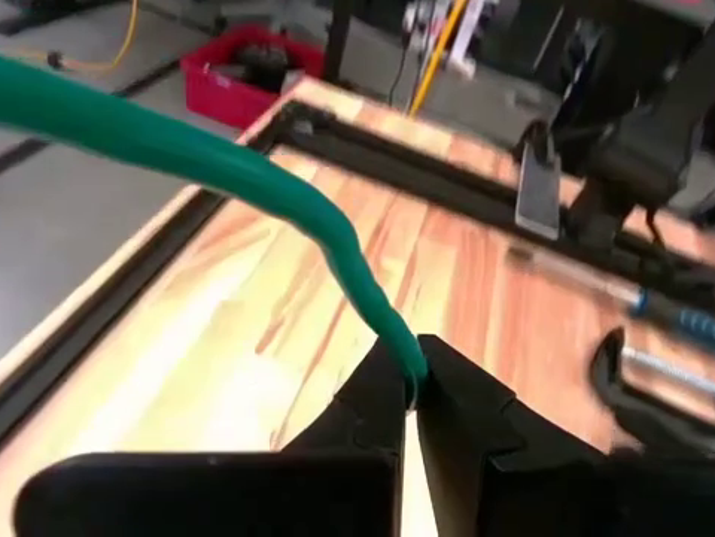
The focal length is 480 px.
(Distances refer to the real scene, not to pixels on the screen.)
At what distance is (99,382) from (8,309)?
1.138m

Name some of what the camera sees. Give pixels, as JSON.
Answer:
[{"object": "cord", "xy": [382, 309]}]

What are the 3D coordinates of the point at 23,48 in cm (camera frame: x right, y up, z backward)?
(-143.4, 94.2, -205.1)

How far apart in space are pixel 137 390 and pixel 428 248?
0.297 meters

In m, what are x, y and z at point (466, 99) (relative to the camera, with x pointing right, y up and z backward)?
(0.649, 1.003, -2.862)

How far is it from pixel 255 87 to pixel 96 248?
103.7 cm

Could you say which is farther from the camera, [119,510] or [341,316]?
[341,316]

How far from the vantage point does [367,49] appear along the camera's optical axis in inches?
119.30

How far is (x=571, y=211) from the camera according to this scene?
0.532 meters

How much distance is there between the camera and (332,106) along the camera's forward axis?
63.8 cm

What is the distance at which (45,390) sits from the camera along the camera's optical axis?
0.296m

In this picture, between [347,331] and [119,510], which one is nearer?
[119,510]

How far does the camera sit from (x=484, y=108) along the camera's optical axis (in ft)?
9.298

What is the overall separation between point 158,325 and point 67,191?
4.737 feet

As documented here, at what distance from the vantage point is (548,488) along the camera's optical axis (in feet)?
0.142

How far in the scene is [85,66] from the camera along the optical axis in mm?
2069

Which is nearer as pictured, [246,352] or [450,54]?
[246,352]

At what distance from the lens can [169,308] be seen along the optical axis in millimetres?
367
